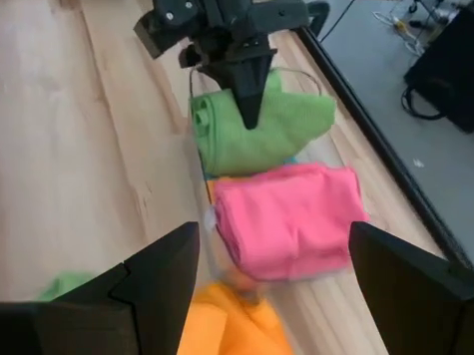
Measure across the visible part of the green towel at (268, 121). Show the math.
Actual size ≈ 14.4 cm
Endpoints: (198, 144), (333, 100)
Apparent size = sqrt((333 - 198)^2 + (144 - 100)^2) = 142 px
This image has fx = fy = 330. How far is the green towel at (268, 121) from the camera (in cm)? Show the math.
Depth = focal length * actual size / apparent size = 330 * 14.4 / 142 = 33.5 cm
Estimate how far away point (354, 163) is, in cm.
50.9
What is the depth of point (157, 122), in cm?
43.7
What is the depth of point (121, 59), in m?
0.476
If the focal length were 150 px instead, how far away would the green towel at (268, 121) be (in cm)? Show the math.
Depth = focal length * actual size / apparent size = 150 * 14.4 / 142 = 15.2 cm
